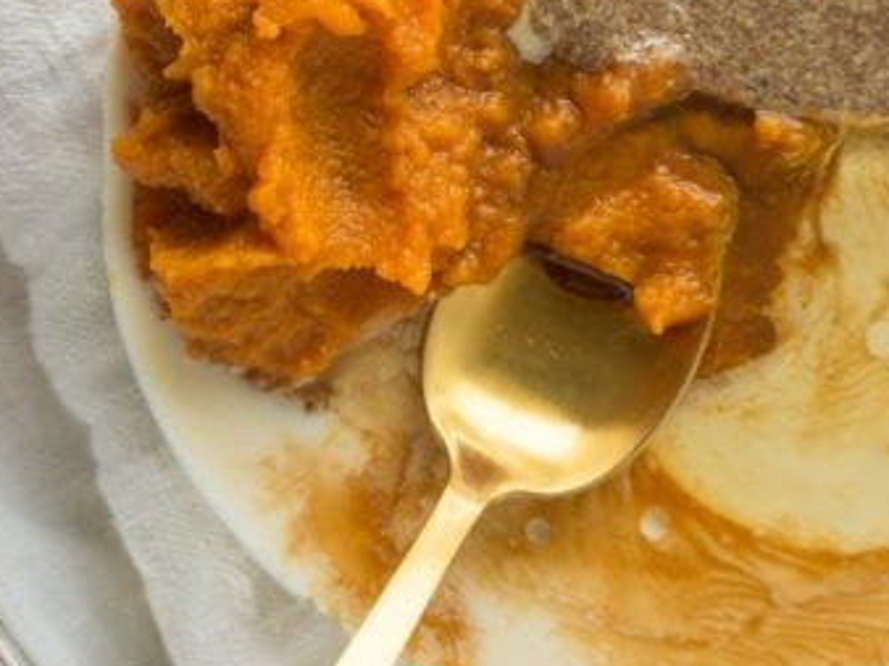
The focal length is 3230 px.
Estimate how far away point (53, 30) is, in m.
0.446
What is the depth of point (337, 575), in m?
0.456
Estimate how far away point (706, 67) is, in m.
0.445
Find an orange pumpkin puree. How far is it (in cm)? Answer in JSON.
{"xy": [393, 103], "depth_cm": 41.7}
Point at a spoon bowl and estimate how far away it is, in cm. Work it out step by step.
Pixel: (548, 377)
Edge pixels: (424, 401), (706, 346)
Size in the image = √((706 - 424)² + (401 - 346)²) = 287 px
Real size ≈ 3.9 cm
Depth = focal length · real size / size in the image = 3230 · 3.9 / 287 = 43.9 cm
